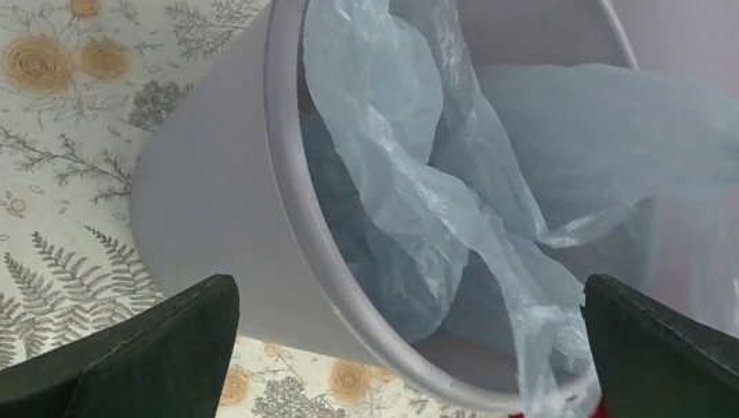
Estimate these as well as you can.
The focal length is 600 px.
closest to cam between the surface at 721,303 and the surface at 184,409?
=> The surface at 184,409
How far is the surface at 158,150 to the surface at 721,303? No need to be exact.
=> 32 cm
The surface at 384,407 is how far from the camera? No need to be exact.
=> 52 cm
